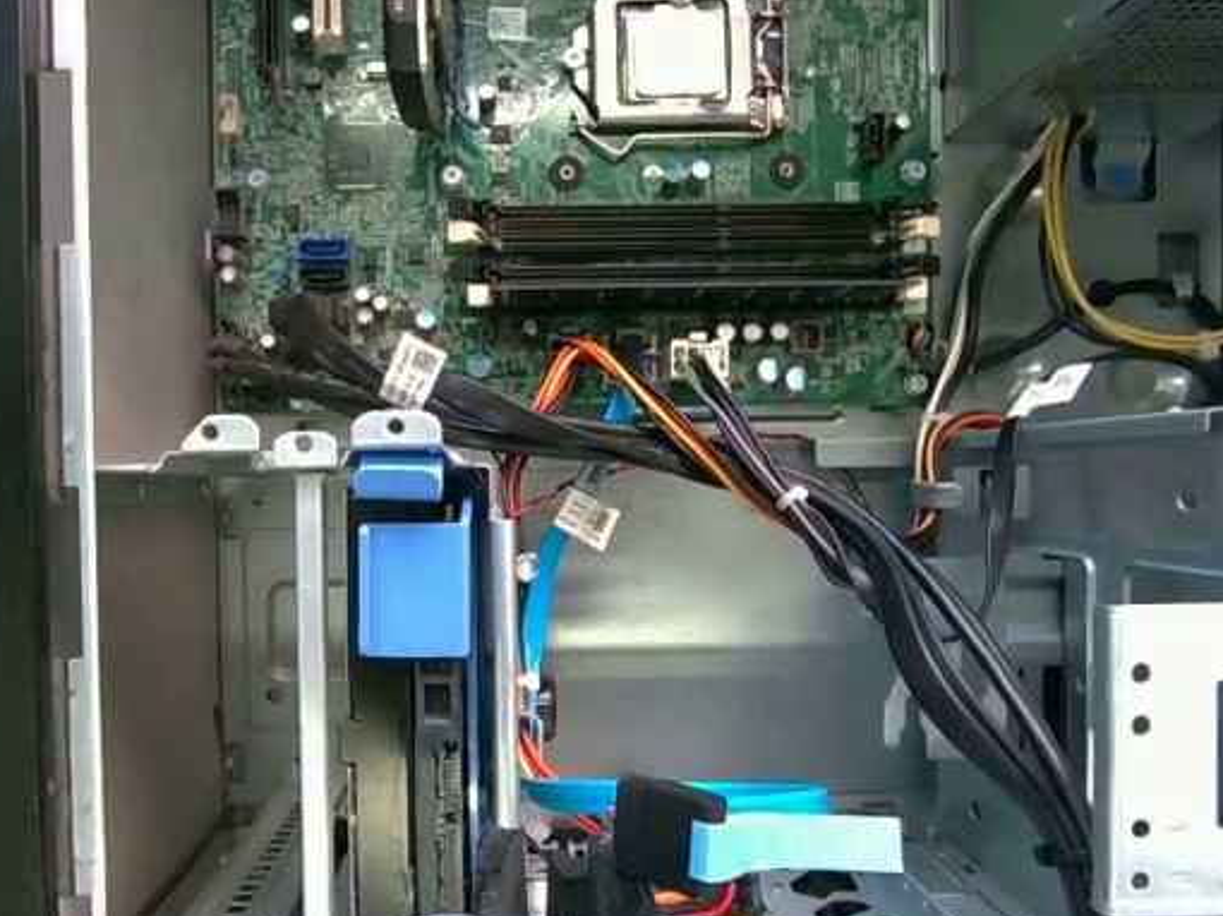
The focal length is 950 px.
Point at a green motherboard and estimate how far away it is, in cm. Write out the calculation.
Location: (317, 159)
Edge pixels: (217, 163), (931, 163)
Size in the image = 931 - 217 = 714 px
Real size ~ 24.5 cm
Depth = focal length * real size / size in the image = 950 * 24.5 / 714 = 32.6 cm
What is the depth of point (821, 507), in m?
0.274
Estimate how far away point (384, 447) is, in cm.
18.5
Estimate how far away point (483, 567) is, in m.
0.198
